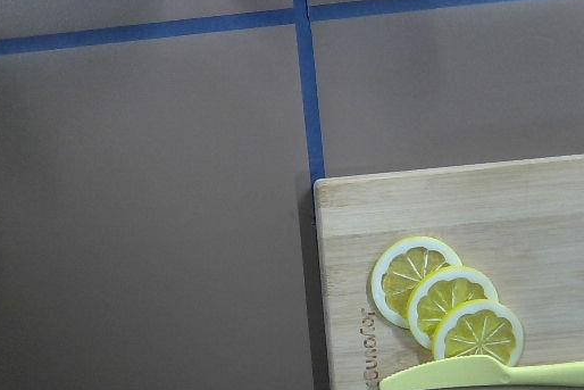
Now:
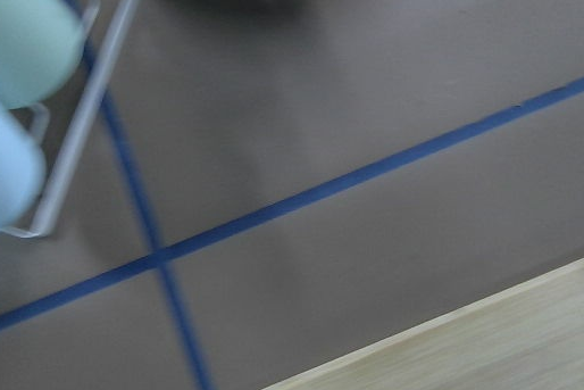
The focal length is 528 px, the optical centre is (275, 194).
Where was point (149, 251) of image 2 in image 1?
[290, 5]
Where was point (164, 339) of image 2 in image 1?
[287, 98]
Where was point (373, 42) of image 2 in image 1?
out of view
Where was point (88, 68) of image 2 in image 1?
out of view
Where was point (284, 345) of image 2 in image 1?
[405, 138]
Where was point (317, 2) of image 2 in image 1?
out of view
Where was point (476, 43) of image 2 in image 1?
out of view
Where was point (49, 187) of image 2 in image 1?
out of view
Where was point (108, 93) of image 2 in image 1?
out of view
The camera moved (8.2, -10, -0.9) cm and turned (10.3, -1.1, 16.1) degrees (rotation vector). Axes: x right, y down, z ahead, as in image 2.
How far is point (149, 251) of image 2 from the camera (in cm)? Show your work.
In image 1: (290, 5)
Lens distortion: small
Without the rotation = (290, 5) rotated by (-10.3, 1.1, -16.1) degrees = (261, 107)
Shift in y = 107 - 251 = -144 px
Pixels from centre = 107 - 194 = -87 px
Depth = (focal length * move down - pixels from centre * move ahead) / shift = (528 * (-10) - (-87) * (-0.9)) / (-144) = (-5280 - 78.3) / (-144) = -5358.3 / (-144) = 37.2 cm
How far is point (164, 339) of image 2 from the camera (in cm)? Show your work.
In image 1: (287, 98)
Lens distortion: small
Without the rotation = (287, 98) rotated by (-10.3, 1.1, -16.1) degrees = (283, 192)
Shift in y = 192 - 339 = -147 px
Pixels from centre = 192 - 194 = -2 px
Depth = (focal length * move down - pixels from centre * move ahead) / shift = (528 * (-10) - (-2) * (-0.9)) / (-147) = (-5280 - 1.8) / (-147) = -5281.8 / (-147) = 35.9 cm
